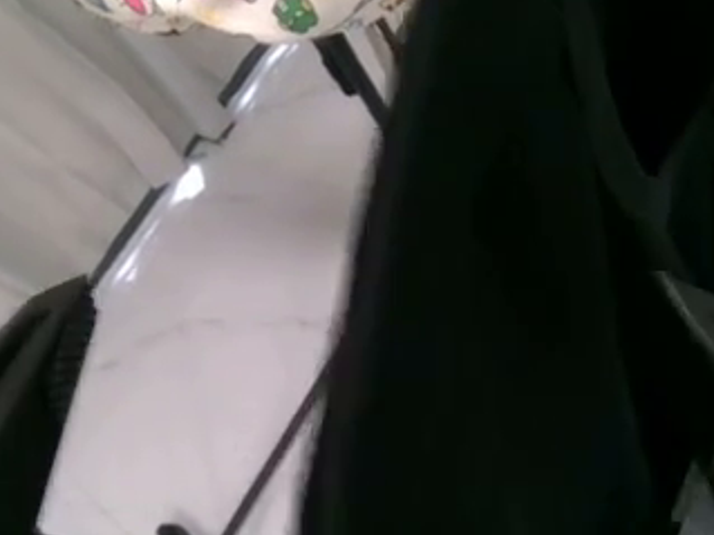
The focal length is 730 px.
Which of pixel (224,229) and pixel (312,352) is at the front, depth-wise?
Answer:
pixel (312,352)
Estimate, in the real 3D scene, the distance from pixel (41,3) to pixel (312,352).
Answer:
0.92 m
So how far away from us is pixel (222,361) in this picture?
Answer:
1.49 m
